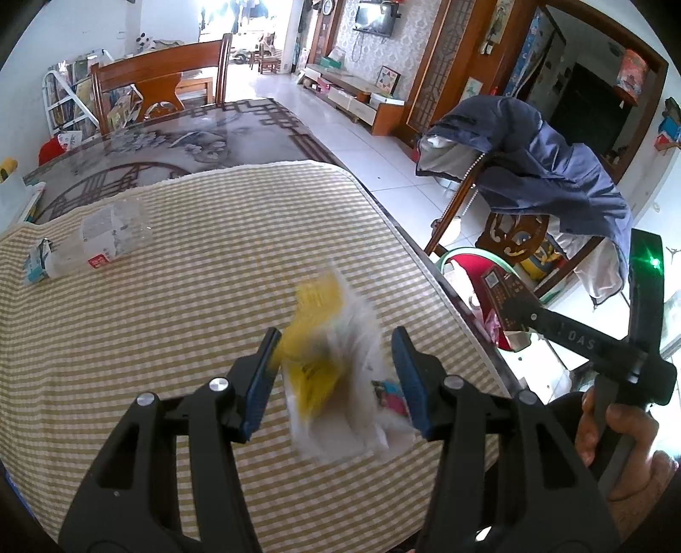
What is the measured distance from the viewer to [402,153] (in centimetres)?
225.0

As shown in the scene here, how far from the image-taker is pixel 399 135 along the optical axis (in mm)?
2460

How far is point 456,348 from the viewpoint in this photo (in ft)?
0.82

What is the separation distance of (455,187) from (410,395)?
225.2cm

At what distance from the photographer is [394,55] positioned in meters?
2.13

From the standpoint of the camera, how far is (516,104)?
426mm

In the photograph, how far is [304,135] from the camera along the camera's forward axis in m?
0.49

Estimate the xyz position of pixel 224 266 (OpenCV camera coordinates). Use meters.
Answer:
(-0.120, 0.000, 0.259)

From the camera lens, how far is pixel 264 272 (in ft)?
0.87

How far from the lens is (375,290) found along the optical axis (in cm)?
28.0

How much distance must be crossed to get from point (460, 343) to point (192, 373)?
0.874 feet

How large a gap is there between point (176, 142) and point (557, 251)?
96.5 centimetres

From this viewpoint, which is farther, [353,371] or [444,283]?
[444,283]

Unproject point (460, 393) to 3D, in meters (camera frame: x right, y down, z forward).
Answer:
(0.039, 0.040, 0.069)

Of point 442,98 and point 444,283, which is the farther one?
point 442,98

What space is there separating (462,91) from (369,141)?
103.3 centimetres

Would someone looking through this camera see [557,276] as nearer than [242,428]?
No
